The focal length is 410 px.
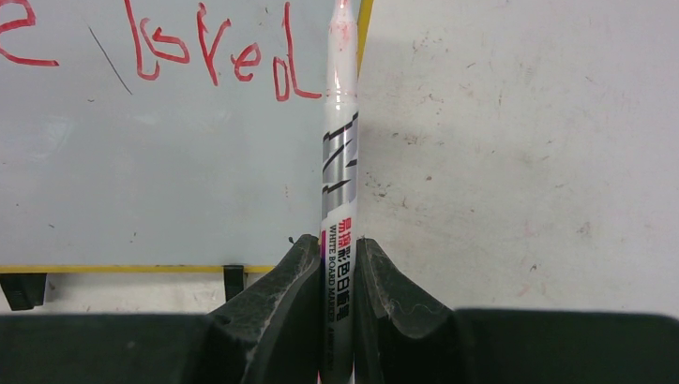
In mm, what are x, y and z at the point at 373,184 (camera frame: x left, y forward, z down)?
(-28, 326, -6)

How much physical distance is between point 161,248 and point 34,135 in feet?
0.32

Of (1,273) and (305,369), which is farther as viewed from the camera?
(1,273)

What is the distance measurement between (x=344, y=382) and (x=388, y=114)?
264mm

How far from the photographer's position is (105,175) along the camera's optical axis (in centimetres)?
23.2

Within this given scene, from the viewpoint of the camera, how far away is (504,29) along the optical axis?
1.209 feet

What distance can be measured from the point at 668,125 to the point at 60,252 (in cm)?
48.6

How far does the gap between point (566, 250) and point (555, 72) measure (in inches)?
6.27

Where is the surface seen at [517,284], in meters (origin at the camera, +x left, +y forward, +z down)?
(-0.137, 0.309, 0.071)

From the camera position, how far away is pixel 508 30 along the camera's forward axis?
1.209 ft

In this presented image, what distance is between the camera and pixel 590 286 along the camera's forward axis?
0.31 metres

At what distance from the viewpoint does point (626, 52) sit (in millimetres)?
366

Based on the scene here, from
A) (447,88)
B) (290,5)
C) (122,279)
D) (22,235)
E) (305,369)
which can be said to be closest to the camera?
(305,369)

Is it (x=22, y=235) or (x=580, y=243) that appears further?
(x=580, y=243)

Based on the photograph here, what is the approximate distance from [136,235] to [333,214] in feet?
0.65

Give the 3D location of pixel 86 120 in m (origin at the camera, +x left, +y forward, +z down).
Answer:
(0.131, 0.211, -0.037)

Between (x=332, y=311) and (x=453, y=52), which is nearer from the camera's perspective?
(x=332, y=311)

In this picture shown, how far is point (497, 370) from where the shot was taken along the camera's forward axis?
1.14 inches

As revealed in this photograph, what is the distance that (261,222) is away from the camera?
257mm

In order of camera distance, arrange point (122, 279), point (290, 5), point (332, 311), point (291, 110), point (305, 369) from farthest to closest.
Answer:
point (122, 279)
point (291, 110)
point (290, 5)
point (332, 311)
point (305, 369)

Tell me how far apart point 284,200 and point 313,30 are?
10.2 cm

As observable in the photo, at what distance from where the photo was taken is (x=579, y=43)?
1.204 ft

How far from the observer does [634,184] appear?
33.3 cm
